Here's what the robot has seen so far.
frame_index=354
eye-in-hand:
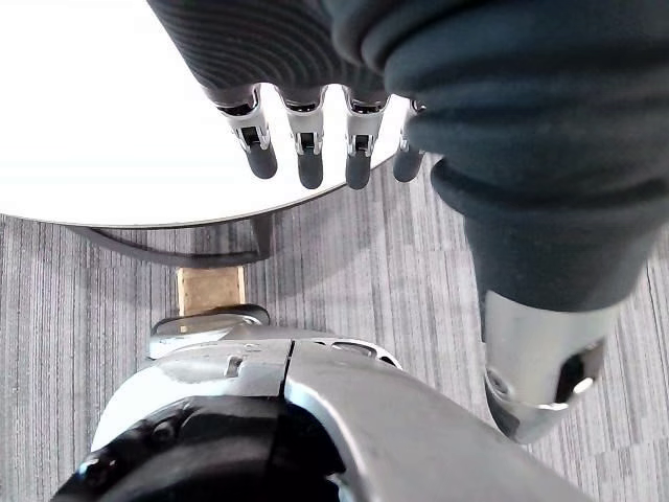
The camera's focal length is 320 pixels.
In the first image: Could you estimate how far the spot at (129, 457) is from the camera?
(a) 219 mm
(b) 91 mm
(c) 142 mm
(b) 91 mm
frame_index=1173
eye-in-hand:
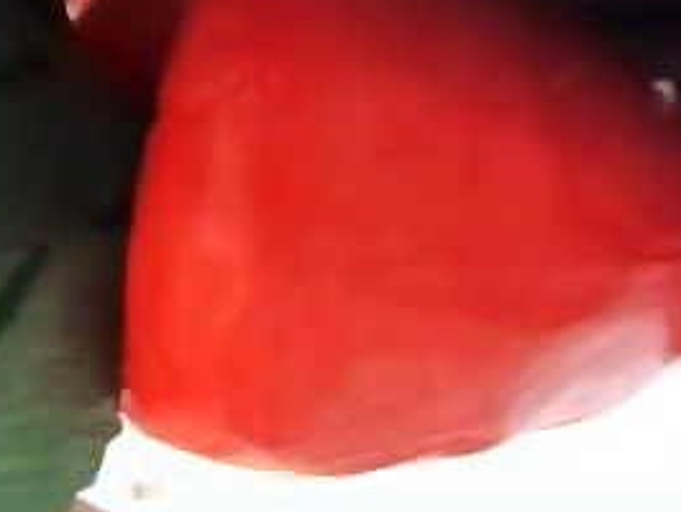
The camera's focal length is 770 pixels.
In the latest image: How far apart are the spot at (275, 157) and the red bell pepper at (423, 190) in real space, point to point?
15 mm.
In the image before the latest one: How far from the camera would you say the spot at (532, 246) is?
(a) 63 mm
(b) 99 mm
(a) 63 mm
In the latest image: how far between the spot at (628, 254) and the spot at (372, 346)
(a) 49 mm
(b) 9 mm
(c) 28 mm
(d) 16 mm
(c) 28 mm
